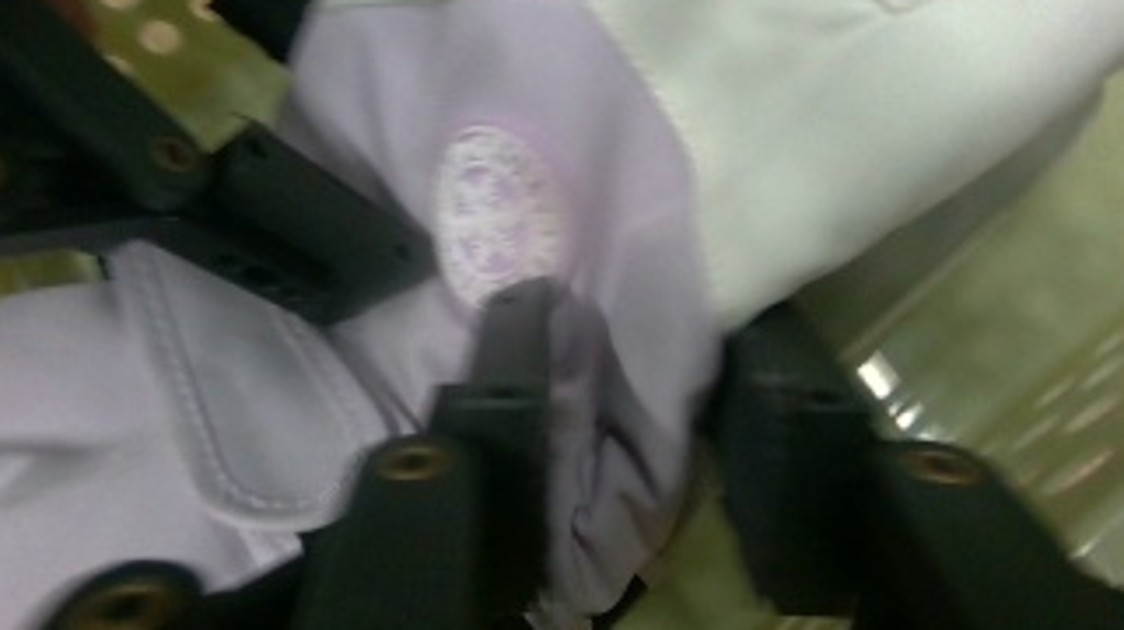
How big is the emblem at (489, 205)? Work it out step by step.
Physical size ≈ 2.0 cm
Opposite edges: (460, 134), (519, 280)
Size in pixels = √((519 - 460)² + (280 - 134)²) = 157 px
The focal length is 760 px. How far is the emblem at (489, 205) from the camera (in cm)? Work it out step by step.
Distance from the camera = focal length · physical size / size in pixels = 760 · 2.0 / 157 = 9.7 cm
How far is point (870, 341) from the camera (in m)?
0.157
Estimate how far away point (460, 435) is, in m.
0.074
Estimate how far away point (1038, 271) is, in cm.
15.8
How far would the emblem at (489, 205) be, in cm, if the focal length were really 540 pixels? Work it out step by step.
Distance from the camera = focal length · physical size / size in pixels = 540 · 2.0 / 157 = 6.9 cm
